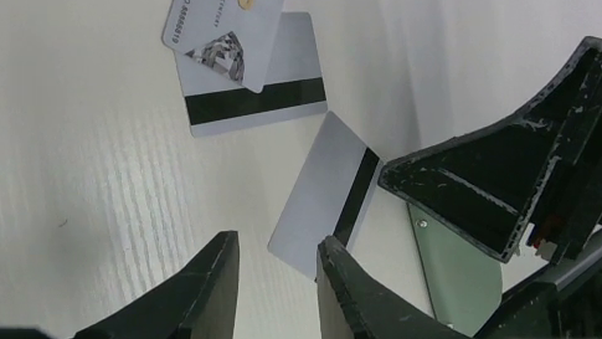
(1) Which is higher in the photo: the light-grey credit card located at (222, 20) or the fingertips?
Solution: the light-grey credit card located at (222, 20)
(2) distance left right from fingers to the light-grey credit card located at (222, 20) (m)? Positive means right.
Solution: -0.025
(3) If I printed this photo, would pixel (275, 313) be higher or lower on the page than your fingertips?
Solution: lower
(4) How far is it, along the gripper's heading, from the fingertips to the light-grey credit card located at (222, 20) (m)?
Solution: 0.119
